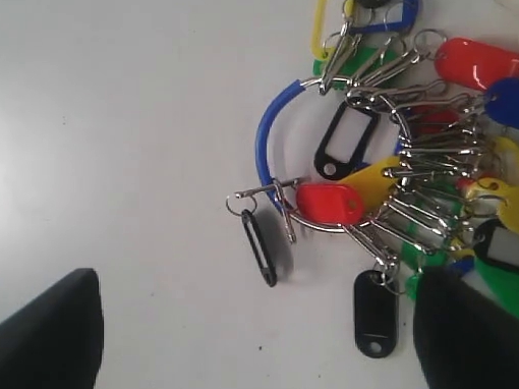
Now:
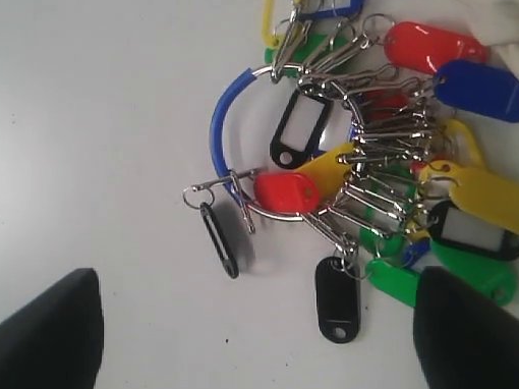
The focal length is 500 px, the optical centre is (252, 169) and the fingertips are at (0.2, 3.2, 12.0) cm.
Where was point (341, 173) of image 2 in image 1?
[386, 187]
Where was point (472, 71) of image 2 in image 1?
out of view
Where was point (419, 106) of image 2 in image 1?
[469, 122]
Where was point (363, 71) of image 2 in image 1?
[413, 86]
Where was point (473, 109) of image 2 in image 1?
out of view
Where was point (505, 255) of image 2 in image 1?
out of view
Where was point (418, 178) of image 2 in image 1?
[465, 195]
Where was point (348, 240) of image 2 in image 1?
[389, 254]
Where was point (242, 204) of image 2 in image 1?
[284, 212]
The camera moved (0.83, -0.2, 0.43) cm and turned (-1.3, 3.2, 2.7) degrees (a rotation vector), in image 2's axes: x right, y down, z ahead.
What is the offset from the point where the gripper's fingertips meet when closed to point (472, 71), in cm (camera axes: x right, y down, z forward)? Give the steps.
Match in image 1: out of view, so can't triangulate
Depth by eye ≈ 22.9 cm
Right of the camera = (x - centre x) · depth / focal length = (472 - 252) · 22.9 / 500 = 10.1 cm
Down from the camera = (y - centre y) · depth / focal length = (71 - 169) · 22.9 / 500 = -4.5 cm
Offset = (right, down, depth) - fingertips = (10.1, -4.5, 22.9) - (0.2, 3.2, 12.0) = (9.9, -7.7, 10.9) cm
Between the fingers? no
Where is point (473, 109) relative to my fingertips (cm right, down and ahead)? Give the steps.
Match in image 1: out of view, so can't triangulate
Depth by eye ≈ 23.1 cm
Right of the camera = (x - centre x) · depth / focal length = (473 - 252) · 23.1 / 500 = 10.2 cm
Down from the camera = (y - centre y) · depth / focal length = (109 - 169) · 23.1 / 500 = -2.8 cm
Offset = (right, down, depth) - fingertips = (10.2, -2.8, 23.1) - (0.2, 3.2, 12.0) = (10.0, -6.0, 11.1) cm
Between the fingers? no
